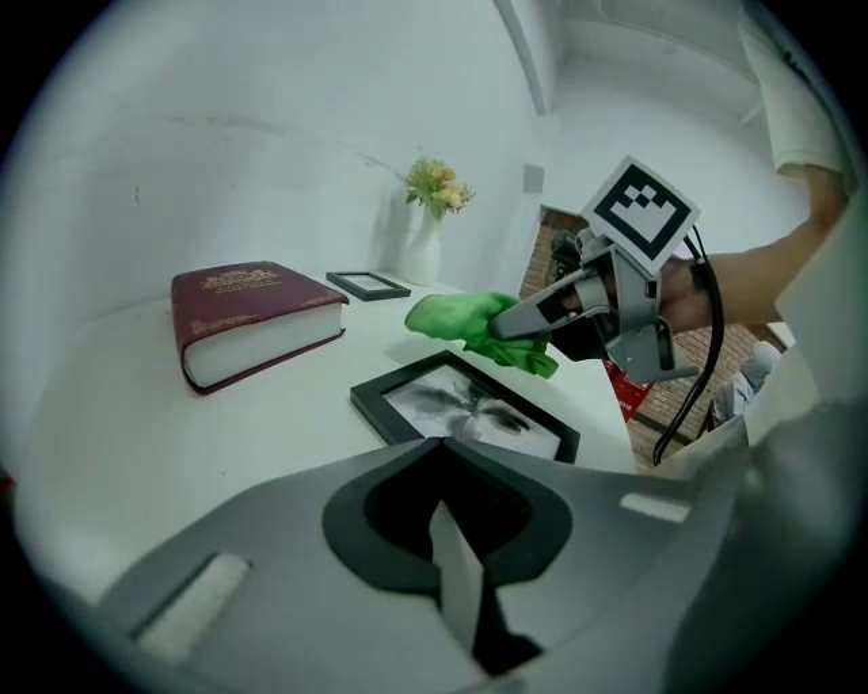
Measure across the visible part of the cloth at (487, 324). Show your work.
Physical size ~ 6.3 cm
Edge pixels: (477, 352), (500, 293)
Size in the image = sqrt((500 - 477)**2 + (352 - 293)**2) = 63 px
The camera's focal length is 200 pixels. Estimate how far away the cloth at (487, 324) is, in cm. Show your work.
Depth = focal length * physical size / size in the image = 200 * 6.3 / 63 = 20.0 cm
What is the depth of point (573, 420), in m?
0.178
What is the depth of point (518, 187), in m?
1.186
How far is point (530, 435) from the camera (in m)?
0.141
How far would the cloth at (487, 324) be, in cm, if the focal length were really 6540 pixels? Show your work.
Depth = focal length * physical size / size in the image = 6540 * 6.3 / 63 = 654.0 cm
